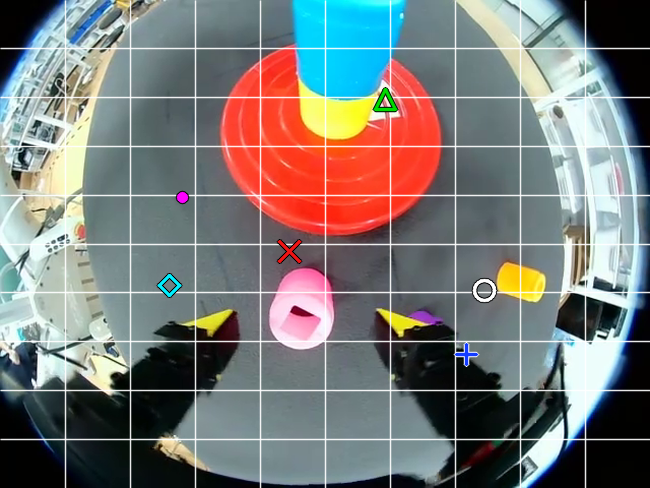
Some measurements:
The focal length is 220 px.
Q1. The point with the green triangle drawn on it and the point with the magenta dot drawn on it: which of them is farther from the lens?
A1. the point with the magenta dot drawn on it

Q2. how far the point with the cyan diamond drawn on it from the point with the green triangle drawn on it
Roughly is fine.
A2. 23 centimetres

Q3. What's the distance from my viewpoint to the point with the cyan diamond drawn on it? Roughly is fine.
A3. 16 centimetres

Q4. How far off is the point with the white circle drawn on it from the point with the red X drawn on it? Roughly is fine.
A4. 19 centimetres

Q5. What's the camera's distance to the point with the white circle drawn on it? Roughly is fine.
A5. 16 centimetres

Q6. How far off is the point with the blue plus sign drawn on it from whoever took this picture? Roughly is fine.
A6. 16 centimetres

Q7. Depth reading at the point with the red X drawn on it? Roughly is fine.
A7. 16 centimetres

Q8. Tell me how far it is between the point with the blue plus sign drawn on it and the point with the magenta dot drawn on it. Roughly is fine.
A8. 32 centimetres

